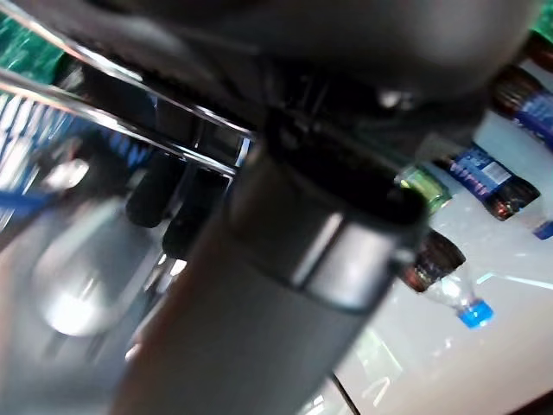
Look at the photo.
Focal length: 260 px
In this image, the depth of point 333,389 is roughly 48.3 cm.
